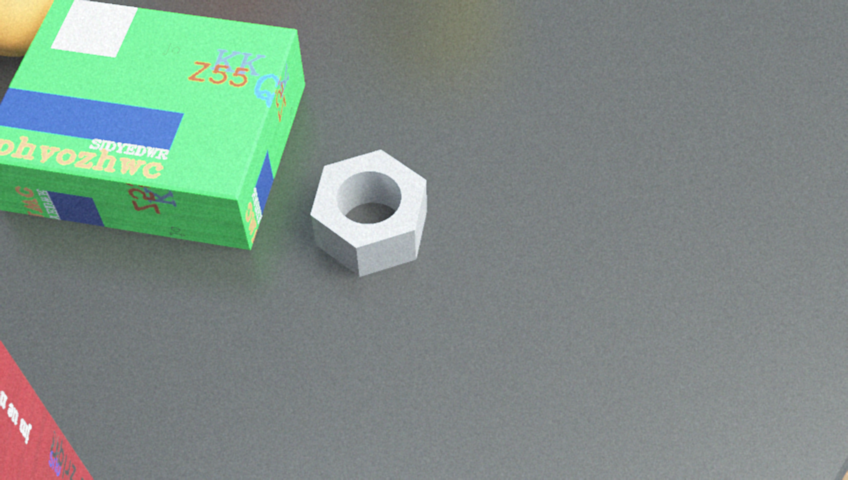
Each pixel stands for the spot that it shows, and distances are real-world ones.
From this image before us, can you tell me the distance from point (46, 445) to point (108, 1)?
0.773 ft

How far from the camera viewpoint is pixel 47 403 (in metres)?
0.333

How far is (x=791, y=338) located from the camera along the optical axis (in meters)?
0.342

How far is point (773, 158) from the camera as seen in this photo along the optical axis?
1.242ft

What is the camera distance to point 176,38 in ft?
1.221

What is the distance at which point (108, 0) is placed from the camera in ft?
1.385

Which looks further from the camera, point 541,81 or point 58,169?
point 541,81

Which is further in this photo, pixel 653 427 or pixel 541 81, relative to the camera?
pixel 541 81

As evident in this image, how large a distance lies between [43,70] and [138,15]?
36 millimetres

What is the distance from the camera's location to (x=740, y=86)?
1.299ft

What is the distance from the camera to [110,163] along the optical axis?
344mm

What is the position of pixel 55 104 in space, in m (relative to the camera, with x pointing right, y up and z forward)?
(-0.115, 0.042, 0.357)

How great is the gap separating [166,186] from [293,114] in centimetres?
6.4

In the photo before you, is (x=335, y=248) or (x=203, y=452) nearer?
(x=203, y=452)

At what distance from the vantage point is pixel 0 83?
40.1 centimetres

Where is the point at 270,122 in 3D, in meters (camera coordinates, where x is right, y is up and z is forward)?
(-0.048, 0.037, 0.361)

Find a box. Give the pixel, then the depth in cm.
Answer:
(149, 121), 35.3 cm

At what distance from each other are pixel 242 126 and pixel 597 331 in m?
0.124
